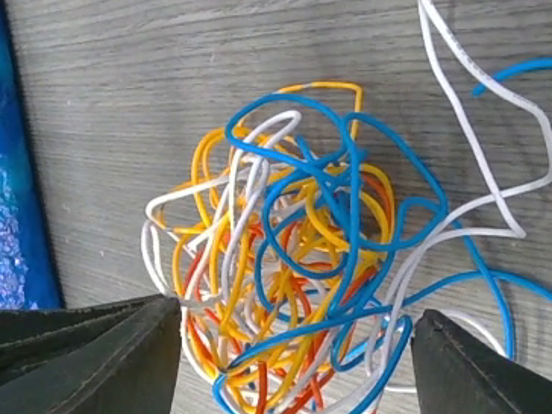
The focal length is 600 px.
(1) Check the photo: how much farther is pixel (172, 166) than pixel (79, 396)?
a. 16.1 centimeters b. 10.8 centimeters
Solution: a
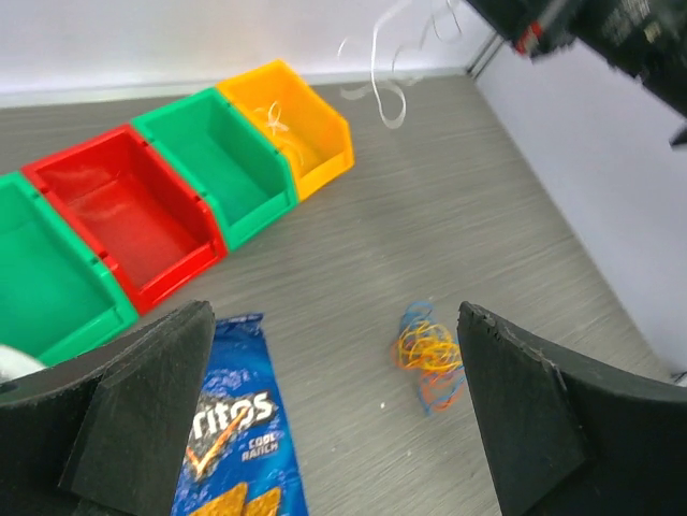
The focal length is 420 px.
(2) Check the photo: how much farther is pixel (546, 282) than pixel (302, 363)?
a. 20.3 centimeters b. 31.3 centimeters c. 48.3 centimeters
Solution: a
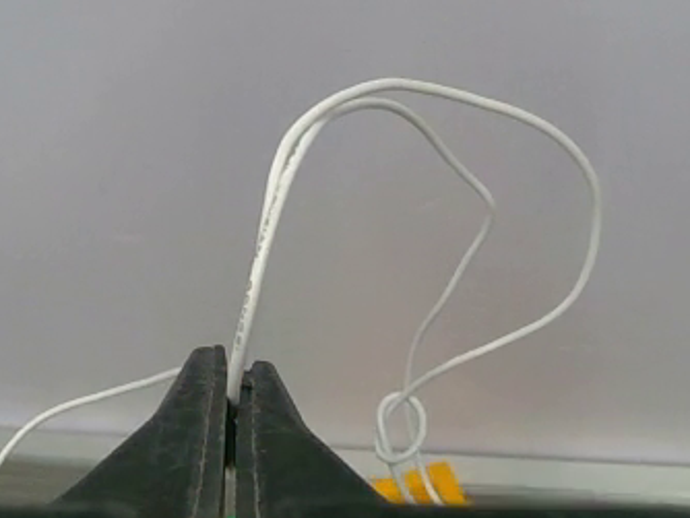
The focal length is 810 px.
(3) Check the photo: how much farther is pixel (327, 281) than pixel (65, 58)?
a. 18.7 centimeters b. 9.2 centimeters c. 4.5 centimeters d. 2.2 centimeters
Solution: b
